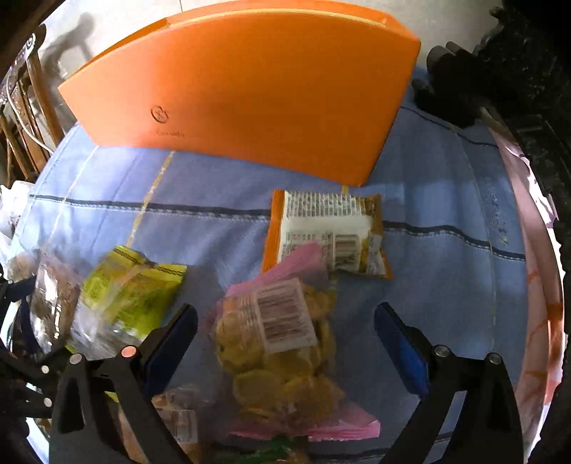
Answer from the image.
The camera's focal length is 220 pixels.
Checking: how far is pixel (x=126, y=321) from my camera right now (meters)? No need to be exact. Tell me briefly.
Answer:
From where the picture was taken, pixel (x=126, y=321) is about 0.10 meters away.
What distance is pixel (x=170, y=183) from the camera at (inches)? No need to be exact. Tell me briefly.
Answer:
Seen from the camera, pixel (x=170, y=183) lies at a depth of 6 inches.
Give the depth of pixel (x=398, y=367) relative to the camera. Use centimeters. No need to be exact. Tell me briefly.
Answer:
Along the camera's viewing axis, pixel (x=398, y=367) is 8 centimeters out.
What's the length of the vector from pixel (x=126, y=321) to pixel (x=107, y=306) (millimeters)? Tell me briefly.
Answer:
The Euclidean distance from pixel (x=126, y=321) to pixel (x=107, y=306) measures 18 millimeters.
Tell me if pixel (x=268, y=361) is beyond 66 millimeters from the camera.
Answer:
yes
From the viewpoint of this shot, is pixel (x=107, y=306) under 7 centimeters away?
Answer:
no
